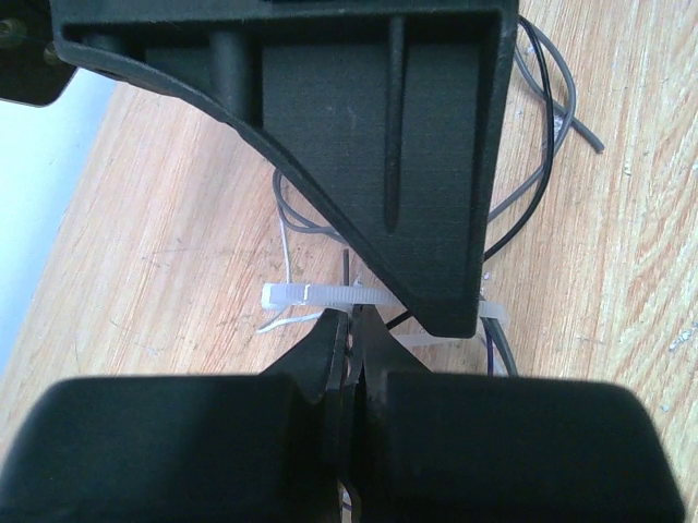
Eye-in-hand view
> Distance of the surface at (x=625, y=75) relative to the surface at (x=490, y=116), in centimetres?
Around 11.6 cm, point to point.
> Is it the surface at (x=423, y=124) or the surface at (x=625, y=75) that's closer to the camera?
Going with the surface at (x=423, y=124).
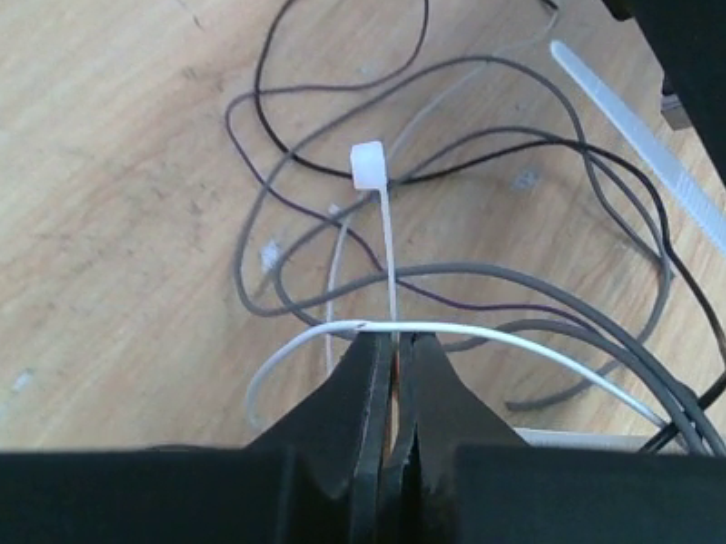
> Distance of the surface at (x=58, y=82) relative to the surface at (x=716, y=100), in centimetres?
Around 34.5 cm, point to point.
> Is it the surface at (x=716, y=100) or the surface at (x=115, y=276) that's closer to the camera?
Going with the surface at (x=716, y=100).
